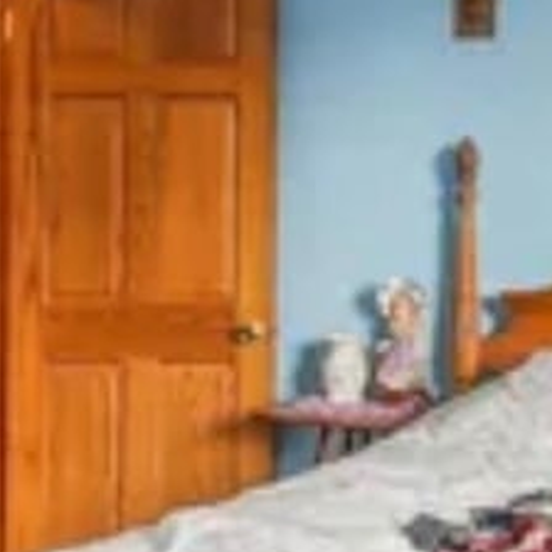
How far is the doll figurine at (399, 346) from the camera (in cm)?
383.4
